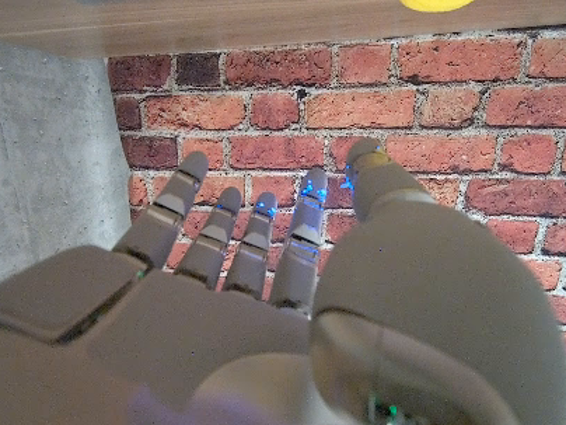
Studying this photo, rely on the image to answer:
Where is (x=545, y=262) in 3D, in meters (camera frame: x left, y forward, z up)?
(-0.478, 0.594, -0.086)

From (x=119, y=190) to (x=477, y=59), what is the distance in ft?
2.395

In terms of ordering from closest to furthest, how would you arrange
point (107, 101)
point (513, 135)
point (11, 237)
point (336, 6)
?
point (336, 6) → point (11, 237) → point (513, 135) → point (107, 101)

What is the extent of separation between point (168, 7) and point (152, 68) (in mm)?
249

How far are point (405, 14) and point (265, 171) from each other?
31.2 cm

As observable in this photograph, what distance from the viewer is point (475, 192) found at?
572 millimetres

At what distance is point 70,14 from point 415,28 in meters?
0.467

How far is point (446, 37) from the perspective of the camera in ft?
1.710

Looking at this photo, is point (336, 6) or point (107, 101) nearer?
point (336, 6)

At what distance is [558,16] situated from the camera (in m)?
0.462

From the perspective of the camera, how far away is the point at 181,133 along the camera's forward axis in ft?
1.951

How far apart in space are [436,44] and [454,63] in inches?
1.66

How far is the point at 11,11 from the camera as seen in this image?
1.136 ft

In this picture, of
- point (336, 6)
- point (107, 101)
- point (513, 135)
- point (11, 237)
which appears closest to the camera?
point (336, 6)

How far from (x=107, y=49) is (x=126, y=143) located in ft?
0.513

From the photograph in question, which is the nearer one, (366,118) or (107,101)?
(366,118)

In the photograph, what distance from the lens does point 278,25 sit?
43.8 centimetres

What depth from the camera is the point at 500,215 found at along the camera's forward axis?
0.578 metres

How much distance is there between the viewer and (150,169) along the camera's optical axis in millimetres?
615

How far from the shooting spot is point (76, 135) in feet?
1.998

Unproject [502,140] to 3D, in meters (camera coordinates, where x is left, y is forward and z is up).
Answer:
(-0.369, 0.549, 0.111)

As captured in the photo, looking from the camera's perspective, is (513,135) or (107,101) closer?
(513,135)

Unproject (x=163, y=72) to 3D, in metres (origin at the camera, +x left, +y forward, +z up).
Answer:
(0.225, 0.575, 0.241)
